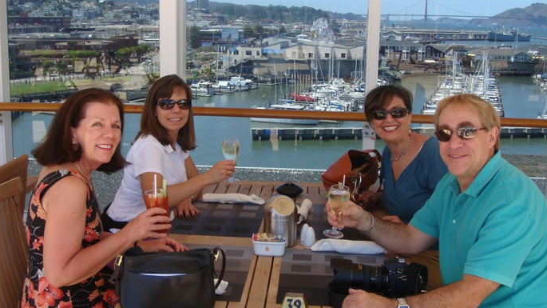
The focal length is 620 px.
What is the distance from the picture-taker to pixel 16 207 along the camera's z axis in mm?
2395

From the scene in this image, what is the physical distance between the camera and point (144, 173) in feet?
8.50

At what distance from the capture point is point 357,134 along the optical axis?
4405mm

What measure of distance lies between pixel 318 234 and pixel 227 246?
383 millimetres

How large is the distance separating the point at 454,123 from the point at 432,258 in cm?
70

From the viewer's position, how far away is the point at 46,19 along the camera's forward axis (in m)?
4.59

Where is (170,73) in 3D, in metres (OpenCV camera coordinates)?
(-0.74, -0.58, 4.40)

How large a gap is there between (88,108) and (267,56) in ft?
8.98

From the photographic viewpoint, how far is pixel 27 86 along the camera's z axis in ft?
15.1

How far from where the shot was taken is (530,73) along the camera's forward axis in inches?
172

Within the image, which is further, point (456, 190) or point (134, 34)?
point (134, 34)

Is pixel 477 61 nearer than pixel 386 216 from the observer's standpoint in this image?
No

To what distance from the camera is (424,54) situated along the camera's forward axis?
4509 millimetres

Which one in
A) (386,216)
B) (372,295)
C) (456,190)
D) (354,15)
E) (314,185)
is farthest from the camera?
(354,15)

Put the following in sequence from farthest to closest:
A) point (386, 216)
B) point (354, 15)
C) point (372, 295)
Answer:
point (354, 15) > point (386, 216) > point (372, 295)

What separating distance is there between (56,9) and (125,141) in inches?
44.4

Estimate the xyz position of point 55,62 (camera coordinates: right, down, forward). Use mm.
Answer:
(-1628, -680, 4601)

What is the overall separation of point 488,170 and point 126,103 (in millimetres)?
3166

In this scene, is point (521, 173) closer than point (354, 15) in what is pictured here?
Yes

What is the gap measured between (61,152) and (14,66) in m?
2.97

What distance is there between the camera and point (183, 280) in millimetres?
1574

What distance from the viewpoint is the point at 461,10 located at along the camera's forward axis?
4412 mm

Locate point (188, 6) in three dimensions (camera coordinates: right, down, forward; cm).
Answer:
(-62, -109, 452)
